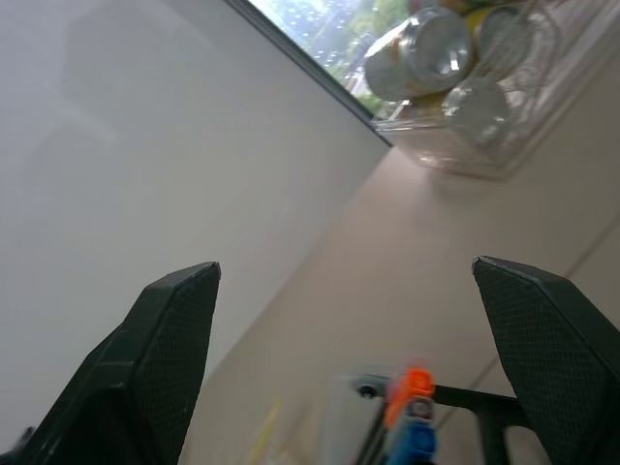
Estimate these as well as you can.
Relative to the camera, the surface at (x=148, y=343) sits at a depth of 0.062 meters.
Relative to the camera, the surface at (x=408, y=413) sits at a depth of 0.128 meters.
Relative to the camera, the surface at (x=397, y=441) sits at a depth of 0.124 meters.
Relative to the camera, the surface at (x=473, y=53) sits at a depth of 0.267 meters.
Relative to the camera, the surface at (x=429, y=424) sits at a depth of 0.124 meters.
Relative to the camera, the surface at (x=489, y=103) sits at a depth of 0.263 meters.
